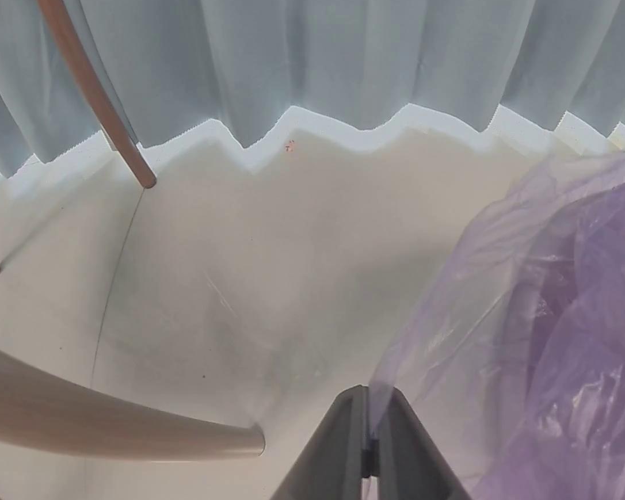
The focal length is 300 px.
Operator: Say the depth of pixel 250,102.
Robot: 41.4 centimeters.
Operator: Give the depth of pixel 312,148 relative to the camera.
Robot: I'd say 48.2 centimeters.
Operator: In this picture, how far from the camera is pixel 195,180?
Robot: Pixel 195,180 sits about 45.2 centimeters away.
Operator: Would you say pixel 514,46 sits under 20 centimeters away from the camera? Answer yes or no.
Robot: No.
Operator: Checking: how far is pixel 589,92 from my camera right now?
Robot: The camera is 42.0 centimeters from pixel 589,92.
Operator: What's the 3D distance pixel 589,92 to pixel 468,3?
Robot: approx 38.4 centimeters
